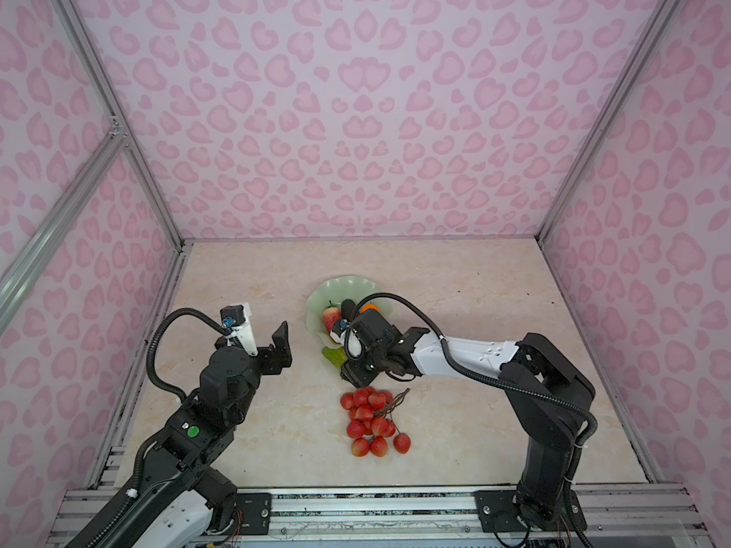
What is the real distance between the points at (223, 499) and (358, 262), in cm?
71.9
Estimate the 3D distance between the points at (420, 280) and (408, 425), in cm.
42.4
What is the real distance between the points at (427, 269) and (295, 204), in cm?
45.1
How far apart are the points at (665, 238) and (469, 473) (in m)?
0.66
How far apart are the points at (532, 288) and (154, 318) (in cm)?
109.7
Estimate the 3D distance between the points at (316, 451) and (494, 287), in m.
0.67
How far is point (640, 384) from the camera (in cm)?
89.2
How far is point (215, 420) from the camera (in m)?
0.56
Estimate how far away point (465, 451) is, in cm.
82.8
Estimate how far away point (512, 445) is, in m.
0.84
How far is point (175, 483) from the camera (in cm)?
49.2
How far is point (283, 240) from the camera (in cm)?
126.0
